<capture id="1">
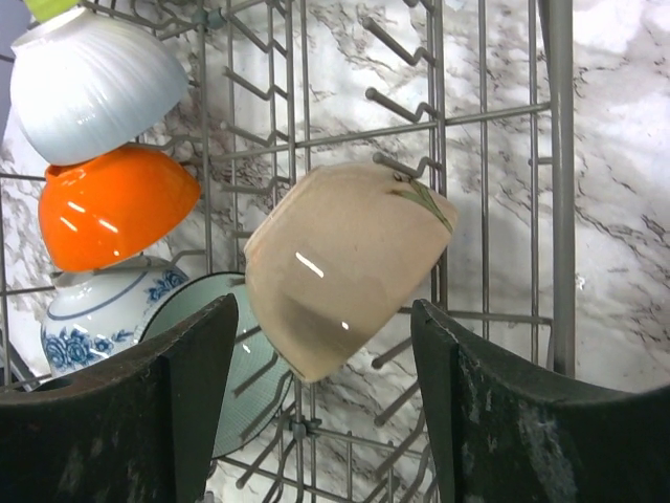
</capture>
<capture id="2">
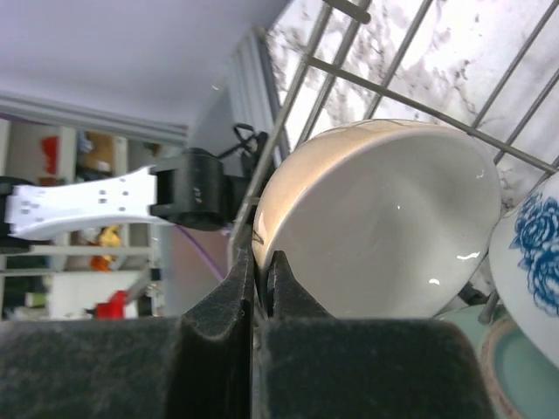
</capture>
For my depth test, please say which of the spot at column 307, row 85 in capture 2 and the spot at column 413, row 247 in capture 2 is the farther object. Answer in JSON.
{"result": "spot at column 307, row 85 in capture 2"}
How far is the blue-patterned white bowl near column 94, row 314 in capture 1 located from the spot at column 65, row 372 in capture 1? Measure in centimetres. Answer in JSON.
{"result_cm": 4.5}
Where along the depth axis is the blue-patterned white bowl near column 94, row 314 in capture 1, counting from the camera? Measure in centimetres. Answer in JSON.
{"result_cm": 26.5}
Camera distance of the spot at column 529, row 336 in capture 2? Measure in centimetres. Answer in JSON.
{"result_cm": 11.6}
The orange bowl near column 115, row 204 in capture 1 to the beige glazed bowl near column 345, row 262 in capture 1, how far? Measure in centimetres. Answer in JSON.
{"result_cm": 18.6}
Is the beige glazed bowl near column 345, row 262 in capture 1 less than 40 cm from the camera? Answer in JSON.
{"result": true}
